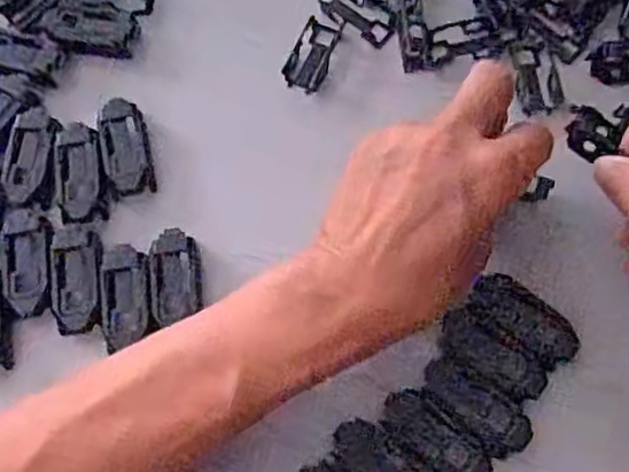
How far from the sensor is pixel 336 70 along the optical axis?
1.234ft

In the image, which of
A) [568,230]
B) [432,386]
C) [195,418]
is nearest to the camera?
[195,418]

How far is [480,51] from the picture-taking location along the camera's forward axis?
14.83 inches

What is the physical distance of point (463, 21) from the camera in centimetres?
37.8

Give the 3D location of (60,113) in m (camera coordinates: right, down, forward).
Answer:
(-0.126, -0.061, 0.358)

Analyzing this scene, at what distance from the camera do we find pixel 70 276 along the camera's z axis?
13.06 inches

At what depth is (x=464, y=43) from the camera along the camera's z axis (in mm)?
377

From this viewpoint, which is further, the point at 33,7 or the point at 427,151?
the point at 33,7

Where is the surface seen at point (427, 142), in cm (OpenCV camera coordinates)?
(4.2, -3.5, 27.1)

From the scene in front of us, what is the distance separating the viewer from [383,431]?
1.013 ft

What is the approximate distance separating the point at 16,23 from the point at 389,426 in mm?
279

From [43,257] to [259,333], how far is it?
123 mm

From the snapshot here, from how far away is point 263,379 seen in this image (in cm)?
27.2

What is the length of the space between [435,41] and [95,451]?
25.5cm

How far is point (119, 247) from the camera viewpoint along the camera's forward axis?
1.106 ft

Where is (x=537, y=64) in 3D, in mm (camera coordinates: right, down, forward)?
(115, -88, 373)

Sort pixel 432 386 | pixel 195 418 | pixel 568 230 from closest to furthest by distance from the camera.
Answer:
pixel 195 418 < pixel 432 386 < pixel 568 230

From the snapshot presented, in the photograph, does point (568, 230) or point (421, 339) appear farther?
point (568, 230)

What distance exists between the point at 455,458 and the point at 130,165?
200 mm

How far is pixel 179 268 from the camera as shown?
0.335 meters

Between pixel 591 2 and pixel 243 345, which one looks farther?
pixel 591 2

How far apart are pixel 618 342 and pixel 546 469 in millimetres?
64
